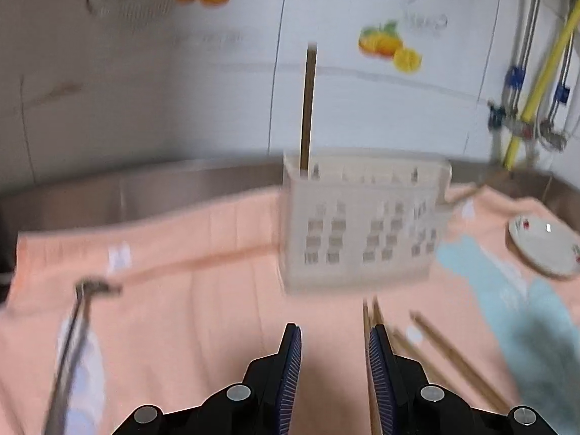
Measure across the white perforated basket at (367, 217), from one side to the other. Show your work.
Actual size ≈ 14.7 cm
Opposite edges: (361, 151), (369, 282)
Size in the image = √((369 − 361)² + (282 − 151)²) = 131 px
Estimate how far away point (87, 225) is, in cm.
29.9
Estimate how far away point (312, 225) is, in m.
0.292
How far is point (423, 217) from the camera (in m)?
0.323
